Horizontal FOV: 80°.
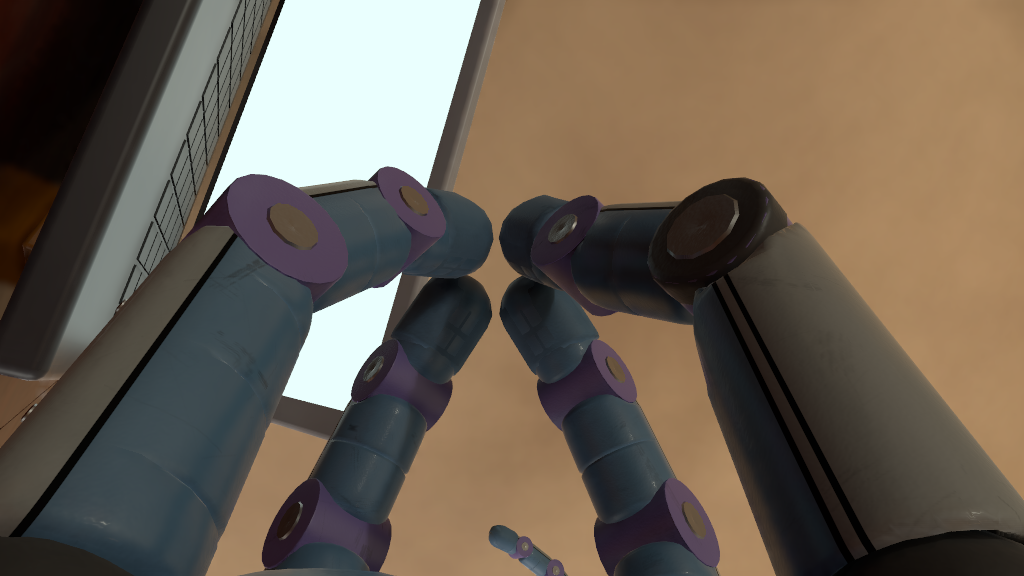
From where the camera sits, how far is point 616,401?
157 mm

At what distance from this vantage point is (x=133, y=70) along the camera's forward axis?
0.809ft

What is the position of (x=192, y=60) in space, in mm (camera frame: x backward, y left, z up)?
(-285, 148, 105)

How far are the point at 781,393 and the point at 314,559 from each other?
0.106 meters

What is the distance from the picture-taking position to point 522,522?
31.03 inches

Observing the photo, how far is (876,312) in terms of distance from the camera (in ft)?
2.876

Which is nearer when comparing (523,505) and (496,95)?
(496,95)

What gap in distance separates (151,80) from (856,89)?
815 millimetres

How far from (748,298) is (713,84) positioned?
2.380 feet

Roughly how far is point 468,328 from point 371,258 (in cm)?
5.7

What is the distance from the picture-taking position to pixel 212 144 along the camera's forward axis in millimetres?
436

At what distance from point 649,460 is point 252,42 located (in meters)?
0.446

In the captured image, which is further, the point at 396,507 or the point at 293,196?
the point at 396,507

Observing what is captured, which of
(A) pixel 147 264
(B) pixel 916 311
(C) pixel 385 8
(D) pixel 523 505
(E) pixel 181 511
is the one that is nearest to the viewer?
(E) pixel 181 511

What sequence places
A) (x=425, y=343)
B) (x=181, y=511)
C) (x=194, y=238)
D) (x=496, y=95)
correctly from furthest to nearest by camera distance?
(x=496, y=95) > (x=425, y=343) > (x=194, y=238) > (x=181, y=511)

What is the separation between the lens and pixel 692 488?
0.853 m

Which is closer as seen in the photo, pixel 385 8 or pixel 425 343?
pixel 425 343

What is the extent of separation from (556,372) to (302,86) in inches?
13.65

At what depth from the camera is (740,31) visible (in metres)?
0.726

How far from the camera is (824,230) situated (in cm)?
82.1

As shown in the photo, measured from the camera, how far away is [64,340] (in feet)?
0.765

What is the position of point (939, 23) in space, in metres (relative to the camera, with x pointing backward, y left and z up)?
(-0.801, -0.557, 0.344)

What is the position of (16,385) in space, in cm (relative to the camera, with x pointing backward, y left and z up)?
(-41.9, 33.8, -6.6)
